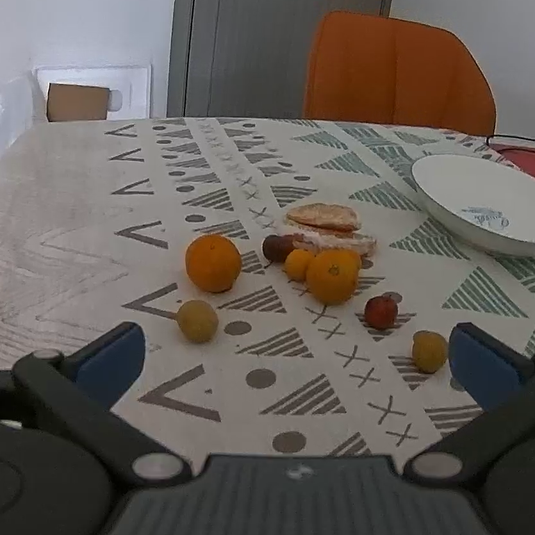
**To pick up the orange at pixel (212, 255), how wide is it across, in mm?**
about 40 millimetres

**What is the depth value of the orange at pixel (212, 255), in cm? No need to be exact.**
about 33 centimetres

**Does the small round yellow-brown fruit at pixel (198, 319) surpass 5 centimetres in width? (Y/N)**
N

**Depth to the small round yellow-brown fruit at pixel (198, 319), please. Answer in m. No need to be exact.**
about 0.29 metres

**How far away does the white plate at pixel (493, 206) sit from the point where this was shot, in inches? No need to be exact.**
about 21 inches

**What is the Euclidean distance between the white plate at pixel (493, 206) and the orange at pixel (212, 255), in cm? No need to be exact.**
about 35 centimetres

